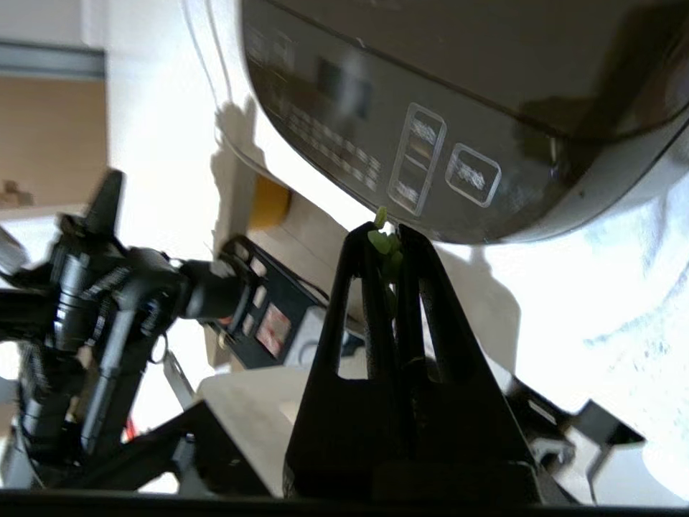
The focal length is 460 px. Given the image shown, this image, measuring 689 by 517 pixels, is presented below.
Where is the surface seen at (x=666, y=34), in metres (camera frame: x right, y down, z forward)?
(0.092, -0.064, 0.131)

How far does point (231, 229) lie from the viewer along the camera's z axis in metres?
0.747

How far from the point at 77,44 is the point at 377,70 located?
3.673ft

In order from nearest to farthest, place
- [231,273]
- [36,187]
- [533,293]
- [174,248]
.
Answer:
1. [533,293]
2. [231,273]
3. [174,248]
4. [36,187]

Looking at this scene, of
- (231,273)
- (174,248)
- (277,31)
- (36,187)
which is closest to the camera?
(277,31)

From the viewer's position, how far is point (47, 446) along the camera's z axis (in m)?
0.550

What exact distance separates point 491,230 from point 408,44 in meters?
0.082

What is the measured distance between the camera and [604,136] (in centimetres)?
14.8

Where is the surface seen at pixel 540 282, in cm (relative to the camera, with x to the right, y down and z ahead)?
(15.6, 1.9, 37.0)

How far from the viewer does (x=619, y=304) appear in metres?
0.332

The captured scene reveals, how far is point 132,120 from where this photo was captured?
96.7 cm

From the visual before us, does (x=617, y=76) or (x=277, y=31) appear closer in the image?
(x=617, y=76)

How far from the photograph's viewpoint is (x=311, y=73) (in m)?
0.237

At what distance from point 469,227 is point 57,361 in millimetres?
521

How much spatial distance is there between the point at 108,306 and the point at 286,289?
0.703 ft

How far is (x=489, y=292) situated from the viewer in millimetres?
412

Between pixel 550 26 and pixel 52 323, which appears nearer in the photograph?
pixel 550 26

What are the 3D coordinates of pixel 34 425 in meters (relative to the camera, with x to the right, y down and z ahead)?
(-0.360, 0.193, 0.531)

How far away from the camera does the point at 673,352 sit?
0.313 metres

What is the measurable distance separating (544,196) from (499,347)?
0.279 meters

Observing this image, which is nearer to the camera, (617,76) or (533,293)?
(617,76)

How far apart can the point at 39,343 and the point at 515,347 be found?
49.5 centimetres

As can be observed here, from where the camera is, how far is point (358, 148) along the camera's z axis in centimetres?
22.5
